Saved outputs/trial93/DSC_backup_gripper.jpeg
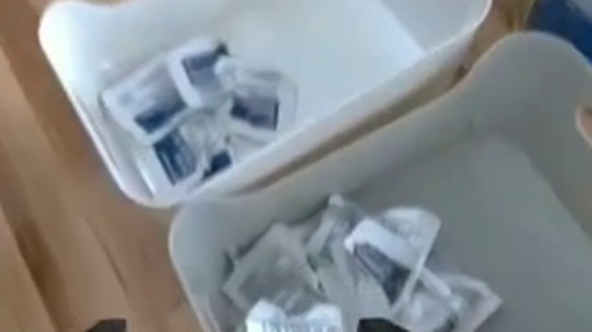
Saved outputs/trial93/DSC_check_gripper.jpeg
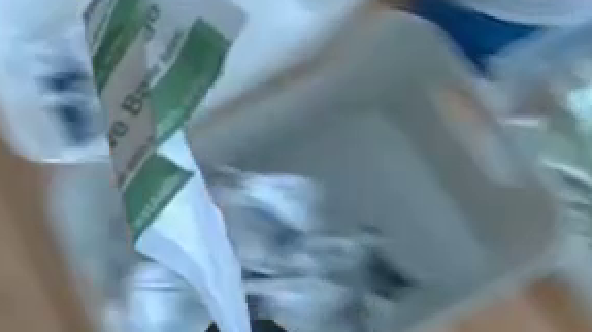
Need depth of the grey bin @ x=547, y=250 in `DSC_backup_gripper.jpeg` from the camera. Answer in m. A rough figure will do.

approx. 0.35 metres

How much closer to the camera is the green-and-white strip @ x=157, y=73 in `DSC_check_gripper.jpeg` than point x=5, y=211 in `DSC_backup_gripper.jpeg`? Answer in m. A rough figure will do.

0.28 metres

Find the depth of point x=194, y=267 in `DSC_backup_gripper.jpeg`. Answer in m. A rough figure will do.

approx. 0.30 metres

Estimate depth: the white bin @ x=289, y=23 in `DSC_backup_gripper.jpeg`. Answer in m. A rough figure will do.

approx. 0.42 metres

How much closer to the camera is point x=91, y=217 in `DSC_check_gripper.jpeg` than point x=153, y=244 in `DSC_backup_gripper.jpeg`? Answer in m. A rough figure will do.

0.05 metres

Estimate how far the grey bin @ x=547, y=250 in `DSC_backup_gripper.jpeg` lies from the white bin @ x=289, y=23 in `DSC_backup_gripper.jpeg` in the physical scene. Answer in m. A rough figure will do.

approx. 0.19 metres

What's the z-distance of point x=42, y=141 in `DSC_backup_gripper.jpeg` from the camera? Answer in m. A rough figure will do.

approx. 0.40 metres

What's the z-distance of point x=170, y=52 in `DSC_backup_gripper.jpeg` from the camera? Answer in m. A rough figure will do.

approx. 0.41 metres

